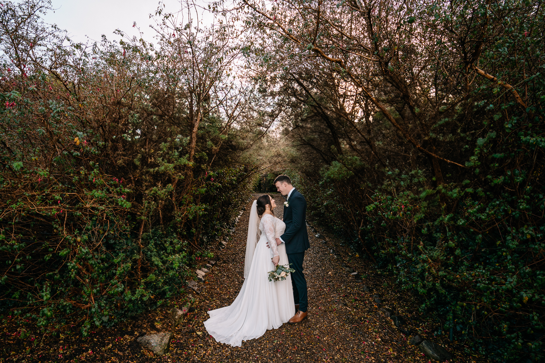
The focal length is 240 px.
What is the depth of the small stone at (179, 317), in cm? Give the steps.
Opposite edges: (175, 307), (175, 326)
Real span ≈ 27.4 cm
Span in pixels = 326 - 307 = 19 px
Depth = focal length * real span / span in pixels = 240 * 27.4 / 19 = 346.1 cm
